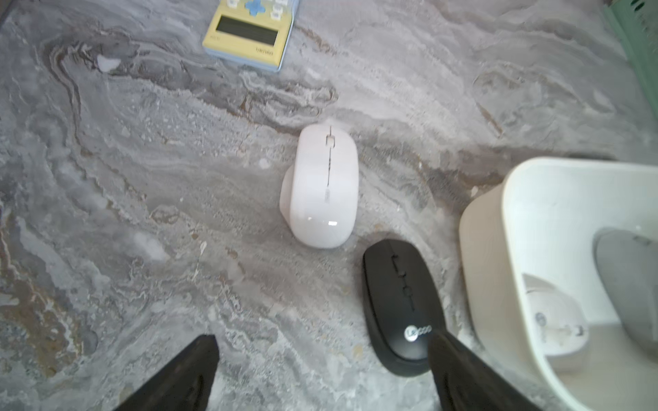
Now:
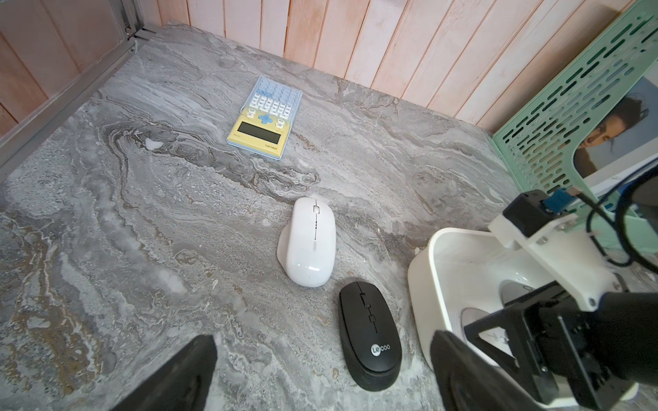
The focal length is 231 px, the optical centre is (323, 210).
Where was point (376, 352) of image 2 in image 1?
[412, 337]
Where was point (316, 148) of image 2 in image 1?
[332, 49]
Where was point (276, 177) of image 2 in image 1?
[275, 98]
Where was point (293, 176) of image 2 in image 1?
[299, 95]
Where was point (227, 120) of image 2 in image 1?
[203, 17]
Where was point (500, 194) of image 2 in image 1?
[610, 98]
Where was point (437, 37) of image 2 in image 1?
out of view
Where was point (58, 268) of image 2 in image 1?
[17, 236]
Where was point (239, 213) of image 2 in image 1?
[228, 153]
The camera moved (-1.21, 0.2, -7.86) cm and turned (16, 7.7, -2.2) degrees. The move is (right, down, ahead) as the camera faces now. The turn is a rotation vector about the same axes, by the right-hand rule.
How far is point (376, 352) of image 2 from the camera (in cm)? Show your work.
In image 1: (412, 337)
Lens distortion: small, but non-square pixels can throw off triangulation
Estimated depth ~ 21.9 cm
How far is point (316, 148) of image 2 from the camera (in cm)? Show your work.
In image 1: (332, 49)
Lens distortion: small, but non-square pixels can throw off triangulation
Estimated depth ~ 37.9 cm
